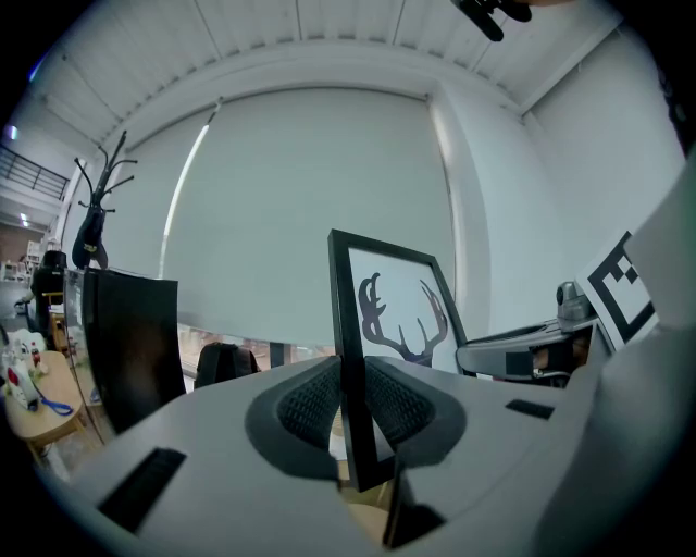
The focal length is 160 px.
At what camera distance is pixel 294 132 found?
79.4 centimetres

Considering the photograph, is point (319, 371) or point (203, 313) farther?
point (203, 313)

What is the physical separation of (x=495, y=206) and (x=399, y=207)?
0.50 m

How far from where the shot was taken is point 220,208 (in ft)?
2.35

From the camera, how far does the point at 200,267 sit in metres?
0.68

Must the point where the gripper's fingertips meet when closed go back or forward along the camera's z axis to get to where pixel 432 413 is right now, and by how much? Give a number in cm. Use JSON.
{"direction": "back", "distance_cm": 6.1}

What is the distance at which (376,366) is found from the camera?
92mm

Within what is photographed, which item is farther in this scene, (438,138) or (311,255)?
(438,138)

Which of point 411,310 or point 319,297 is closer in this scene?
point 411,310

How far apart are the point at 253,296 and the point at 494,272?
110.8cm

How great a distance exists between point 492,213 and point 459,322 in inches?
32.34

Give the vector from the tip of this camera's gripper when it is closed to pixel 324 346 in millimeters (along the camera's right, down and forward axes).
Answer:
(-120, 263, 579)

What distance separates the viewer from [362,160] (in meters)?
0.80

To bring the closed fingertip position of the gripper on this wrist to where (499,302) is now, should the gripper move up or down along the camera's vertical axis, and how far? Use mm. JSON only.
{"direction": "down", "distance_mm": 68}

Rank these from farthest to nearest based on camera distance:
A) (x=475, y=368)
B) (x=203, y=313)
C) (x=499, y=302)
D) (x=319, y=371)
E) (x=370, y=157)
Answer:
(x=370, y=157), (x=203, y=313), (x=499, y=302), (x=475, y=368), (x=319, y=371)

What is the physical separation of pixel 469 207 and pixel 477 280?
399 mm

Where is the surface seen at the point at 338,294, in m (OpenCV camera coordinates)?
(-0.009, 0.015, 0.126)

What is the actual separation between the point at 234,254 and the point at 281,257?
25.0 cm

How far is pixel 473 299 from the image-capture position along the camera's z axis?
2.267ft

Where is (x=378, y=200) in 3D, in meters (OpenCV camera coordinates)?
(0.146, -0.377, 0.779)

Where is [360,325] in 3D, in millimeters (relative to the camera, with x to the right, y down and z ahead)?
(8, 39, 124)

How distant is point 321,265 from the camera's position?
72.4cm

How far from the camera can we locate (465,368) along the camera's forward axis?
0.14m

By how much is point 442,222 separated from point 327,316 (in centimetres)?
75.9

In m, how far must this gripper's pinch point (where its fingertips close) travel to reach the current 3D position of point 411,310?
0.07

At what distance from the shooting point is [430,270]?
0.19 metres

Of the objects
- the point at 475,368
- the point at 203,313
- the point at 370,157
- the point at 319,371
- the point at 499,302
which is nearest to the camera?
the point at 319,371
